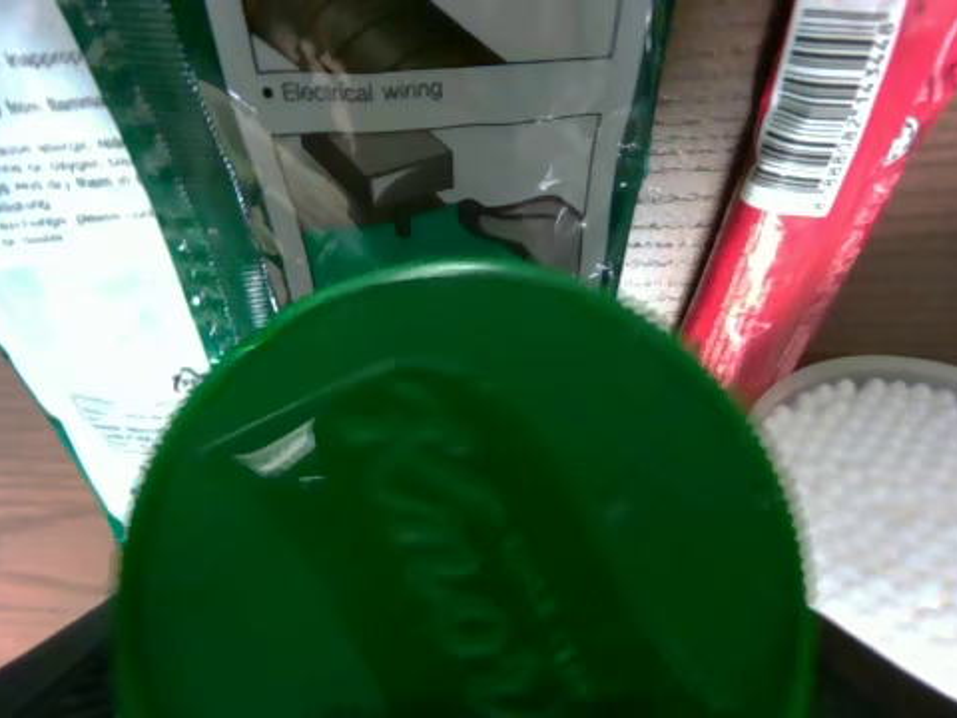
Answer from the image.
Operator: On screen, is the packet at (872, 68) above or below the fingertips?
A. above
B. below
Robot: A
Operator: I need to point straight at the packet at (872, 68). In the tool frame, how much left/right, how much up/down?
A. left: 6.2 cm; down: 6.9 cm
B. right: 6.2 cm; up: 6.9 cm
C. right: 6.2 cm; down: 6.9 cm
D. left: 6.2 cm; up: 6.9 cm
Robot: B
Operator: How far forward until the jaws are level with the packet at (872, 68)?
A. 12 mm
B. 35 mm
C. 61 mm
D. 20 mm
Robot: B
